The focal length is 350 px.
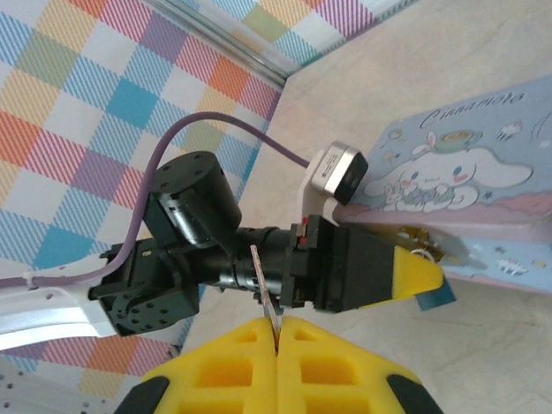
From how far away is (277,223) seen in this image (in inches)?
24.19

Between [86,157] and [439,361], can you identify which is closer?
[439,361]

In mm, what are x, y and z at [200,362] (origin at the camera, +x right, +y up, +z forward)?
(-15, -31, 69)

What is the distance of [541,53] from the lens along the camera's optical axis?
0.325 metres

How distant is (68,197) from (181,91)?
34.4 centimetres

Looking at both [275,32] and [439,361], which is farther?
[275,32]

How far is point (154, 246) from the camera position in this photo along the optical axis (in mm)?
312

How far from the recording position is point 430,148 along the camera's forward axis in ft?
0.861

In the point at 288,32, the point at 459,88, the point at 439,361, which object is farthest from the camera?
the point at 288,32

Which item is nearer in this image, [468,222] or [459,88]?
[468,222]

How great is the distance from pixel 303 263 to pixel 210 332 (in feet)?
1.656

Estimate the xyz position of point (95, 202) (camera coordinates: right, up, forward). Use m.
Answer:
(-0.385, 0.010, 0.731)

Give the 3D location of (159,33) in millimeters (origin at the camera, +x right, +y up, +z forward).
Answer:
(-268, 398, 788)

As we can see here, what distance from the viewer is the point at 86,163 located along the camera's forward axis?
2.365ft

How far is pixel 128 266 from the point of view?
0.964ft

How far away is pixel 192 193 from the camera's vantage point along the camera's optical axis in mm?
239

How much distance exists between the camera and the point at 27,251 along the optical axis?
673mm

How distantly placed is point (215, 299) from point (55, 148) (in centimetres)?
44.8

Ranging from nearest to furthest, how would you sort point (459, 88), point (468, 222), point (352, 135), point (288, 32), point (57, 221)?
point (468, 222)
point (459, 88)
point (352, 135)
point (57, 221)
point (288, 32)

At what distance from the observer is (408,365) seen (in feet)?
1.028

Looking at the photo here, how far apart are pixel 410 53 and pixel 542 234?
39.7 centimetres

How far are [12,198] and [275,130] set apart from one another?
552 mm

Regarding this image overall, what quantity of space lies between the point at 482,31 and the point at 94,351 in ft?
2.877
